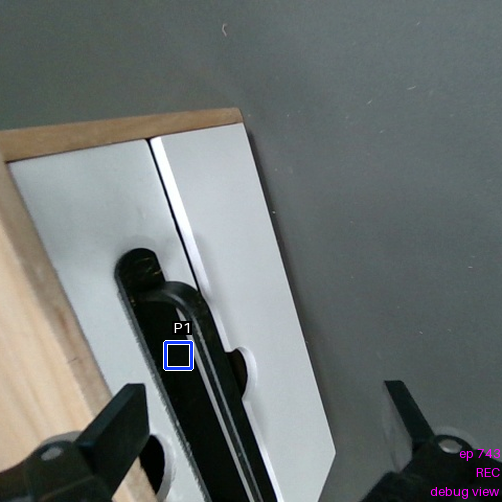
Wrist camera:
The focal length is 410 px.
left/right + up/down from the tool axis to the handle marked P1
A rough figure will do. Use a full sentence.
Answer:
In its own frame, the gripper should go toward the handle marked P1 by 5 cm left and 0 cm up.
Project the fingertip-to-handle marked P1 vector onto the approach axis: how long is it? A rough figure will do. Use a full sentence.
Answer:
The forward offset of the handle marked P1 from the gripper's fingertips along the tool axis is 5 cm.
